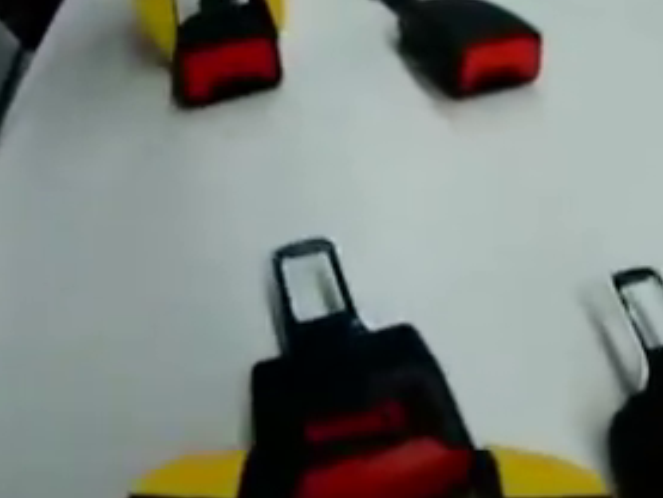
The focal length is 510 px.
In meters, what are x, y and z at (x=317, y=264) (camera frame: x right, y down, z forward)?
(-0.005, 0.005, 0.175)

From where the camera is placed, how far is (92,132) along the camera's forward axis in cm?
23.8

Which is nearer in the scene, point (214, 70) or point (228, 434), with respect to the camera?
point (228, 434)

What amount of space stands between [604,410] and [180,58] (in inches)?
8.93

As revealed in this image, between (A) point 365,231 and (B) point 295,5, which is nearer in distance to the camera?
(A) point 365,231

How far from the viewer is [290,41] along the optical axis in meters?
0.28

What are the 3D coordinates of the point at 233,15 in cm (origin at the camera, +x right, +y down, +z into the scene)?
(-5.3, -12.4, 24.7)

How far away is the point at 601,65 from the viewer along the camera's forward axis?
246 mm

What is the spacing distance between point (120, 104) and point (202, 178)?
0.09 meters

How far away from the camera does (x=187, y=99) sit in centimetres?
23.6

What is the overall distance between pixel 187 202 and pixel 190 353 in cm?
6.8

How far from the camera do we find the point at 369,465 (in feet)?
0.35

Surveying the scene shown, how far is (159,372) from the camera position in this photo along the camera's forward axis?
0.503 ft

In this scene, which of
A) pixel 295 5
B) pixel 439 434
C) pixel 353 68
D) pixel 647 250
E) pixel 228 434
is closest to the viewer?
pixel 439 434

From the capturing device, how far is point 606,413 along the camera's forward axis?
13.1cm

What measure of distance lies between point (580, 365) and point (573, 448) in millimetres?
28

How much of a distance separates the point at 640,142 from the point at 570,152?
42 mm

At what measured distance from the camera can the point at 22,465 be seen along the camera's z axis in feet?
0.44

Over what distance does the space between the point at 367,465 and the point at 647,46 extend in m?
0.31

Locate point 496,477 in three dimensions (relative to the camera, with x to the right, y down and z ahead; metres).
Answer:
(0.034, 0.047, 0.093)

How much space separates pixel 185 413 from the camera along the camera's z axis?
145 millimetres

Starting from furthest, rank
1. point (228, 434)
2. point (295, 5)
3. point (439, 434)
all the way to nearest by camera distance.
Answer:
point (295, 5) > point (228, 434) > point (439, 434)

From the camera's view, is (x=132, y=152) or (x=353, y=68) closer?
(x=132, y=152)
